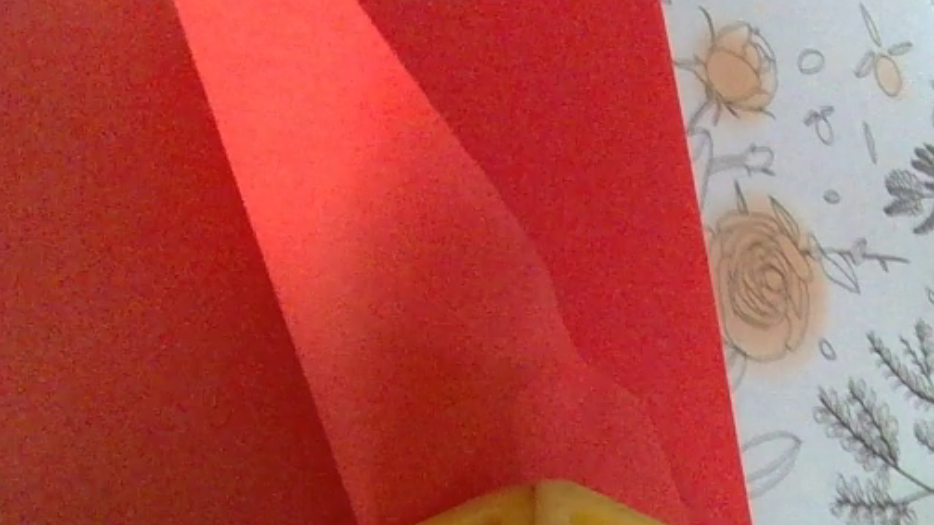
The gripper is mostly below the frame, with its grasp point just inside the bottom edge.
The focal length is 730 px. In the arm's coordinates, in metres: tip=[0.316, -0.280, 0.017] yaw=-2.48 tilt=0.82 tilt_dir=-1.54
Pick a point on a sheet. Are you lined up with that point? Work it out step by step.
Sheet: at (91, 279)
Where the gripper would land if it went straight down: (525, 520)
Error right in the image ≈ -0.052 m
Error up in the image ≈ 0.029 m
Image right, in the arm's axes = (cos(yaw), sin(yaw)) = (cos(-2.48), sin(-2.48)) = (-0.789, -0.614)
Image up, in the arm's axes = (-sin(yaw), cos(yaw)) = (0.614, -0.789)
Move = error right · image right + error up · image up = -0.052 · (-0.789, -0.614) + 0.029 · (0.614, -0.789) = (0.059, 0.009) m
New position = tip + move = (0.316, -0.280) + (0.059, 0.009) = (0.375, -0.271) m
Distance to move = √(0.059² + 0.009²) = 0.060 m
Lined up (within 0.02 m)? 0.060 ≥ 0.02, so no
